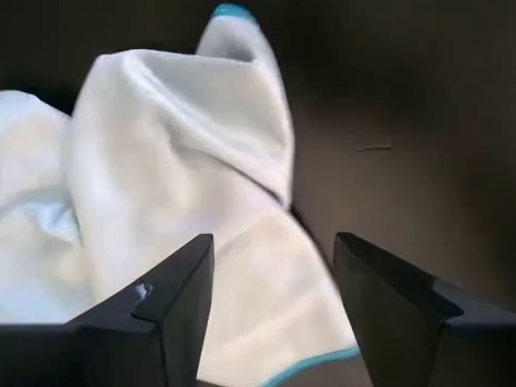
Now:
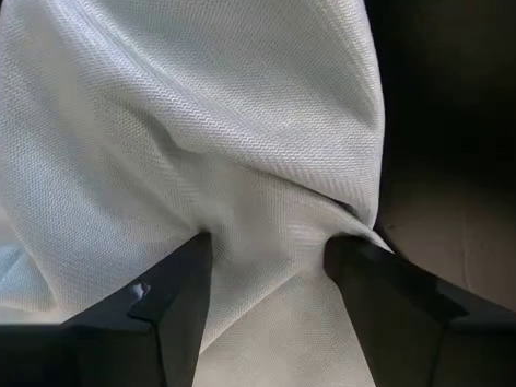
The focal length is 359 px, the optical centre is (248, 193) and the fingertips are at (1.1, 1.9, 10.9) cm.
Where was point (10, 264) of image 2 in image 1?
[61, 214]
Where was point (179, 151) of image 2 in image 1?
[182, 147]
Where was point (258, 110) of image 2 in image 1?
[229, 130]
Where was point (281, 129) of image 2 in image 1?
[240, 142]
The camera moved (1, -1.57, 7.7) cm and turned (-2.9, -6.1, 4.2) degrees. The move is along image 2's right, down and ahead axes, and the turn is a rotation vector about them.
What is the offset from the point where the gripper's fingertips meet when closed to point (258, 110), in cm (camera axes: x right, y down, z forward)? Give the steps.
In image 1: (229, 130)
Lens distortion: small
Without the rotation = (229, 130) rotated by (2.9, 6.1, -4.2) degrees = (262, 111)
Shift in x = 262 − 258 = 4 px, too small to triangulate
Depth by eye ≈ 9.0 cm
Right of the camera = (x − centre x) × depth / focal length = (258 − 248) × 9.0 / 359 = 0.3 cm
Down from the camera = (y − centre y) × depth / focal length = (110 − 193) × 9.0 / 359 = -2.1 cm
From the fingertips = (right, down, depth) − fingertips = (0.3, -2.1, 9.0) − (1.1, 1.9, 10.9) = (-0.8, -4.0, -1.9) cm
Would the fingertips close on that exact spot? no
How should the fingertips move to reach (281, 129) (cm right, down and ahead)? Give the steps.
In image 1: (240, 142)
Lens distortion: small
Without the rotation = (240, 142) rotated by (2.9, 6.1, -4.2) degrees = (274, 122)
Shift in x = 274 − 281 = -7 px, too small to triangulate
Depth by eye ≈ 8.9 cm
Right of the camera = (x − centre x) × depth / focal length = (281 − 248) × 8.9 / 359 = 0.8 cm
Down from the camera = (y − centre y) × depth / focal length = (129 − 193) × 8.9 / 359 = -1.6 cm
From the fingertips = (right, down, depth) − fingertips = (0.8, -1.6, 8.9) − (1.1, 1.9, 10.9) = (-0.3, -3.5, -2.0) cm
Would the fingertips close on that exact spot? no
